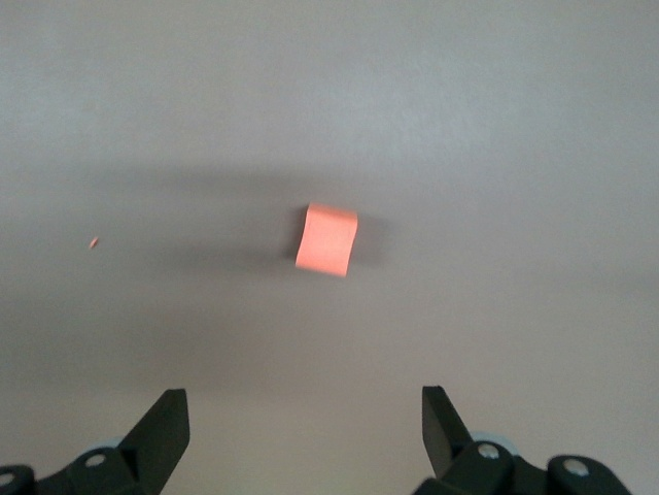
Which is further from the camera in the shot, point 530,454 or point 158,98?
point 530,454

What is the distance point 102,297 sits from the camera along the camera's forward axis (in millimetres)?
532

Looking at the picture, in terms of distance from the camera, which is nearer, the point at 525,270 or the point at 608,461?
the point at 525,270

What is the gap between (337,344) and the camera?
54.3 cm

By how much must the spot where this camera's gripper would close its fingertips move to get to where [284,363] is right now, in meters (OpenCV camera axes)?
(-0.055, 0.098, 0.387)

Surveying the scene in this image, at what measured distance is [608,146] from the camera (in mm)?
470

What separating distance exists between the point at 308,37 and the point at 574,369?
551 mm

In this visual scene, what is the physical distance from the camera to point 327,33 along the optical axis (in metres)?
0.447

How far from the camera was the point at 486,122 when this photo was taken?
467 mm

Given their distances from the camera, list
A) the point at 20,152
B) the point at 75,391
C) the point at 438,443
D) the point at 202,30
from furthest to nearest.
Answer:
1. the point at 75,391
2. the point at 20,152
3. the point at 202,30
4. the point at 438,443

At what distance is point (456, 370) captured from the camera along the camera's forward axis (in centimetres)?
54.9

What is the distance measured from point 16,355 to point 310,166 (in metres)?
0.492

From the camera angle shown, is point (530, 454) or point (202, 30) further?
point (530, 454)

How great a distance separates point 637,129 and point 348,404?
0.505 meters

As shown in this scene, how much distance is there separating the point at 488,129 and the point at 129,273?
48.8cm

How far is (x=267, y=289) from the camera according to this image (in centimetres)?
52.5

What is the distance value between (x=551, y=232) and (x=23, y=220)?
2.210 ft

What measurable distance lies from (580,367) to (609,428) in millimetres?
112

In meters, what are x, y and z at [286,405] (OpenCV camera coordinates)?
(-0.065, 0.224, 0.568)

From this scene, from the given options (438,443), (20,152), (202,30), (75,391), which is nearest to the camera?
(438,443)

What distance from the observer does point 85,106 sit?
471 millimetres

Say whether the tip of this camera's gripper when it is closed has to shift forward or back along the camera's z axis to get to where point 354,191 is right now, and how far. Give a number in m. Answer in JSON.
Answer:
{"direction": "forward", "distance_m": 0.327}

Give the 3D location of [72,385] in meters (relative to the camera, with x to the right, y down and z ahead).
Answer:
(-0.372, 0.195, 0.566)

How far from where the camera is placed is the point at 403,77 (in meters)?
0.456

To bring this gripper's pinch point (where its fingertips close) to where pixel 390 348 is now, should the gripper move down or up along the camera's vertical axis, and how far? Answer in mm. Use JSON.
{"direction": "down", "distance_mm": 75}

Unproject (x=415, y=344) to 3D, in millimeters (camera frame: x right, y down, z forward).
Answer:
(113, 130, 541)

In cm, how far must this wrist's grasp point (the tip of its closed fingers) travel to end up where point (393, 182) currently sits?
36.3
